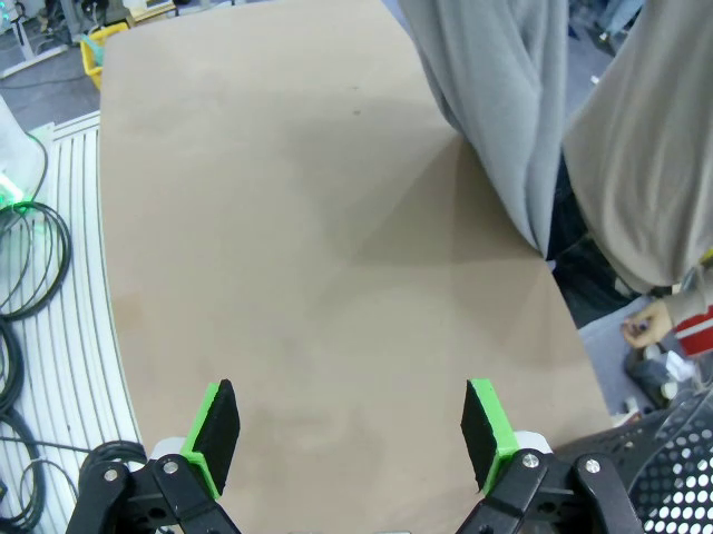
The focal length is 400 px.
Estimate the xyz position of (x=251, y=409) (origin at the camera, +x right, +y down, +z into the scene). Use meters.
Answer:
(-0.117, 0.142, 0.429)

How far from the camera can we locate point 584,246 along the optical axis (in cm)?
60.9

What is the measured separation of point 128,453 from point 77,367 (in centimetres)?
16.3

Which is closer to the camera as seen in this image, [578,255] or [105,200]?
[105,200]

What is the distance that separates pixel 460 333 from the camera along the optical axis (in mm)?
507

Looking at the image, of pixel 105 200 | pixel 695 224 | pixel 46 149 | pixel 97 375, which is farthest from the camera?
pixel 46 149

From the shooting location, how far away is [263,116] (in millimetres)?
571

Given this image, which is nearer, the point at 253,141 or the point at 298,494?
the point at 298,494

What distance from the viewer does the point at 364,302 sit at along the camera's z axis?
1.632 ft

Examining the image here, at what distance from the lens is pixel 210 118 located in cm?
55.3

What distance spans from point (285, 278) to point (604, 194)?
0.456 metres

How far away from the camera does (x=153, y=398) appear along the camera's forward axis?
1.347 ft

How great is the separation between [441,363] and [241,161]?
0.382 m

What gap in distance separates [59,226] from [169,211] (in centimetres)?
29.4

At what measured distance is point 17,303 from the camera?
0.526m

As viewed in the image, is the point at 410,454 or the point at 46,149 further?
the point at 46,149

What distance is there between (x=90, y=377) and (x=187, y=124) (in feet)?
1.377

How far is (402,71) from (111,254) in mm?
563

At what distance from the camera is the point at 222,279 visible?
0.474 metres

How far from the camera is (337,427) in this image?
44.0cm

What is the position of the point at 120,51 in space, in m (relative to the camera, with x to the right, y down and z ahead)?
(-0.436, -0.430, 0.574)

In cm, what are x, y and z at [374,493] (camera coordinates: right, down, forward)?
(2.1, 24.0, 42.0)

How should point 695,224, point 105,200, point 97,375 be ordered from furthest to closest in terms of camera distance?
1. point 97,375
2. point 105,200
3. point 695,224
